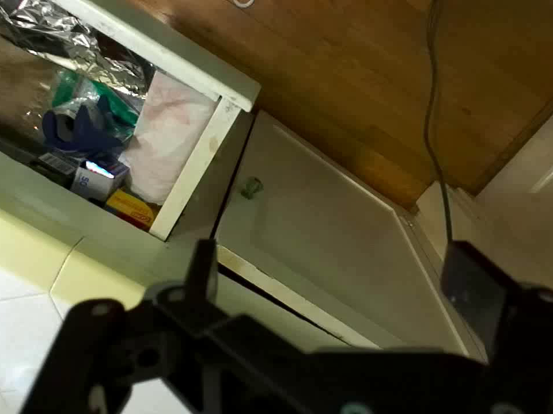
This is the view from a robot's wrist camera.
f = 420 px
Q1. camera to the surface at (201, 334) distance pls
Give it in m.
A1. About 0.092 m.

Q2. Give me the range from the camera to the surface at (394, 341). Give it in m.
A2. About 0.538 m.

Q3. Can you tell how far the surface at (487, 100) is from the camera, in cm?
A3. About 116.1 cm.

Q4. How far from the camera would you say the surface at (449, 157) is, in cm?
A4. About 123.3 cm.

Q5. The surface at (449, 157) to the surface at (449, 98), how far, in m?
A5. About 0.170 m.

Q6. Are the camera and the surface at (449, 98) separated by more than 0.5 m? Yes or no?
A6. Yes.

